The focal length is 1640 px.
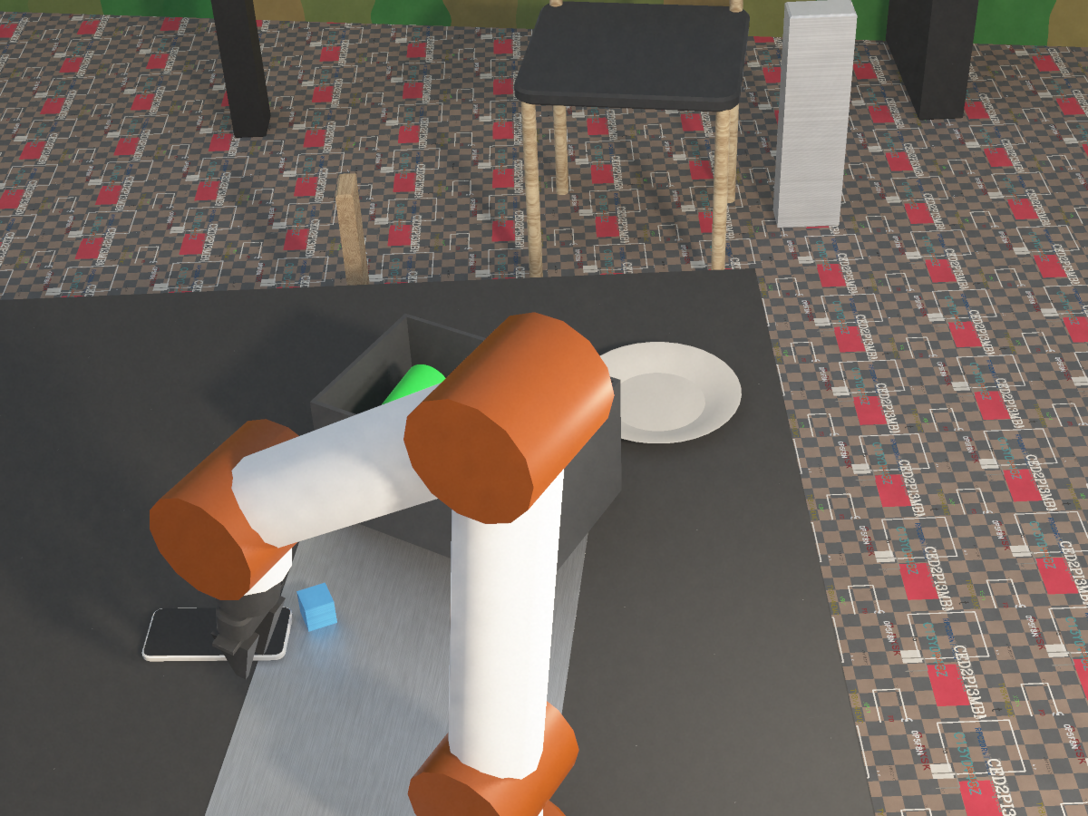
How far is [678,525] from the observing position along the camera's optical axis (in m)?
1.963

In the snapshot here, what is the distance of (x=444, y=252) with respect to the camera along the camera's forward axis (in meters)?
3.585

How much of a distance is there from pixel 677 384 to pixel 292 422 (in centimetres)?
50.8

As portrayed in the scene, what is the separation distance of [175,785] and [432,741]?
10.48 inches

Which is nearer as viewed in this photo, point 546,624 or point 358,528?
point 546,624

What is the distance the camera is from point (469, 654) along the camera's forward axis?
4.397 feet

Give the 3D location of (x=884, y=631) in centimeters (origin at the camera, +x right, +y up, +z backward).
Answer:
(54.9, -36.0, -265.0)

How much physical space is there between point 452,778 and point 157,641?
0.540m

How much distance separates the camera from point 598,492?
1952 mm

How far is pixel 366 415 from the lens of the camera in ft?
4.220

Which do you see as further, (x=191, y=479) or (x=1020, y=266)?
(x=1020, y=266)

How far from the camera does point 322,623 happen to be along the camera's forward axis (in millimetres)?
1846

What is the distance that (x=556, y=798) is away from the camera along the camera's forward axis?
165.1 centimetres

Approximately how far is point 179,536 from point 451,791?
0.326 metres

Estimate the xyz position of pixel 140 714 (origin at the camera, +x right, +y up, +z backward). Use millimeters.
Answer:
(-432, -328, -1759)

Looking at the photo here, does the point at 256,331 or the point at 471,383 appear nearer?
the point at 471,383

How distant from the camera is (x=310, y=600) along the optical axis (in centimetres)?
183.7
